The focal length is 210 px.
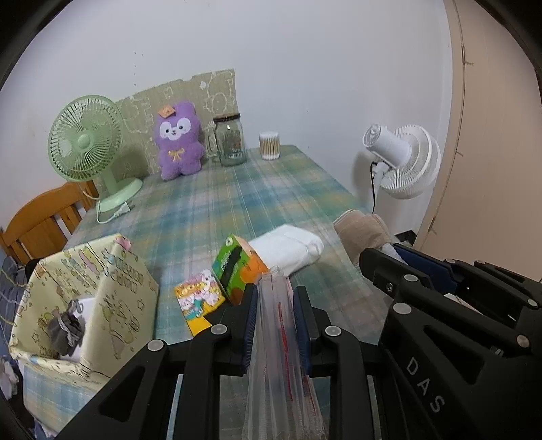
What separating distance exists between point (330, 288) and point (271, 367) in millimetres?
165

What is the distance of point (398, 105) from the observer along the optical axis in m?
0.62

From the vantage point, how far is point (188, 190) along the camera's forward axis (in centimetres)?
45.5

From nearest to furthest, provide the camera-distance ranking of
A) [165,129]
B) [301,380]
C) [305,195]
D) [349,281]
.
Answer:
[301,380] < [349,281] < [305,195] < [165,129]

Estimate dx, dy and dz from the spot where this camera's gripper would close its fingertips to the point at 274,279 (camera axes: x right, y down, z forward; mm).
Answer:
(1, -10, -11)

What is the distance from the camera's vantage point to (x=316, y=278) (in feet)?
0.80

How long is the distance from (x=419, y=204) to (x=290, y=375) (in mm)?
1334

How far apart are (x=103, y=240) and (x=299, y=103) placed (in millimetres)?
649

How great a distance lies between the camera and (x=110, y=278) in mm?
142

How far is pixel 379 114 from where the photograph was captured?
0.65m

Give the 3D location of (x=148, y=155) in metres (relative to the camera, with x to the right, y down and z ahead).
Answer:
(-0.399, -0.261, 0.544)

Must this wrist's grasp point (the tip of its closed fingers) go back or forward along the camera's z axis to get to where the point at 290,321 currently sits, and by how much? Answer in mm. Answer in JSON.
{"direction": "back", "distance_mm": 30}

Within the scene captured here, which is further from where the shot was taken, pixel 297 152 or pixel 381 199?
pixel 381 199

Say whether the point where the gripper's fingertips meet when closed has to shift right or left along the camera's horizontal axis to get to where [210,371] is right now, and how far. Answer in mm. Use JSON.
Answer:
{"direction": "left", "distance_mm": 19}

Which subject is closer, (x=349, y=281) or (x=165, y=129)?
(x=349, y=281)

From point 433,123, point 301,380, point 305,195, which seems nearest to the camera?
point 301,380

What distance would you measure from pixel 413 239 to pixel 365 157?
0.80 meters

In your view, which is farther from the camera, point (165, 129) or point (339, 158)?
point (339, 158)

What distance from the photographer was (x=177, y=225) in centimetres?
34.9

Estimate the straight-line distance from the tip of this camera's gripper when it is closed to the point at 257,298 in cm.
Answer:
2.3

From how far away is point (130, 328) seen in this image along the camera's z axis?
0.491 ft

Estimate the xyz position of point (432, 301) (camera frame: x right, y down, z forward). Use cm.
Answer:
(6.0, 2.4, 5.9)

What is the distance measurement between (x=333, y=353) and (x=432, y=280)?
0.08m

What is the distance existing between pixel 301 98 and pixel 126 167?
0.62 m

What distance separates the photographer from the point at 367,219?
0.13 meters

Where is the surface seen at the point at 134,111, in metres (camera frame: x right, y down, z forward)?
(-0.418, -0.378, 0.440)

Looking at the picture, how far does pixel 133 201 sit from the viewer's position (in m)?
0.45
